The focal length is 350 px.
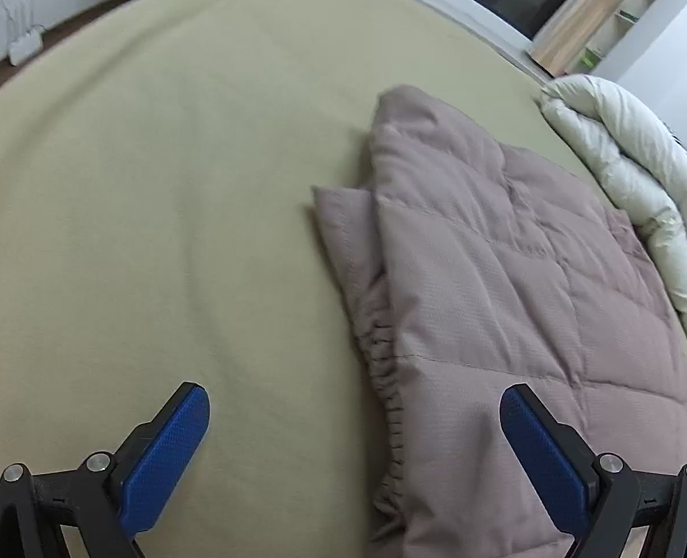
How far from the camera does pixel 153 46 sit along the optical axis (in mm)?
288

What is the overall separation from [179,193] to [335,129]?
172mm

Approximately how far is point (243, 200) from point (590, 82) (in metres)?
1.04

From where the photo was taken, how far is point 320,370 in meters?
0.18

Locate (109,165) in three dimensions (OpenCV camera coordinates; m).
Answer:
(-0.162, -0.079, 0.198)

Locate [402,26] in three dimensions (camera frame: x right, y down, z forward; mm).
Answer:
(129, -584, 663)

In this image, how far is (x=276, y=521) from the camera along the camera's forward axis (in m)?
0.13

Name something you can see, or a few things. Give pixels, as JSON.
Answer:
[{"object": "folded puffer jacket", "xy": [508, 319]}]

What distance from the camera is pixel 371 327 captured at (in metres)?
0.18

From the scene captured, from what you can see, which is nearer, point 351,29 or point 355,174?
point 355,174

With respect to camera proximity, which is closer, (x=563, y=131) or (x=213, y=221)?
(x=213, y=221)

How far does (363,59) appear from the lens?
1.489 ft

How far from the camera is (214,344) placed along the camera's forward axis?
158 mm

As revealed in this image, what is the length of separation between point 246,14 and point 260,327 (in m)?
0.49

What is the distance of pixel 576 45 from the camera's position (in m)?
2.13

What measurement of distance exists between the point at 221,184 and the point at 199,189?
0.02 meters

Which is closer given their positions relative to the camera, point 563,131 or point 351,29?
point 351,29

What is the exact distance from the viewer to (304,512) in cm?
13.3
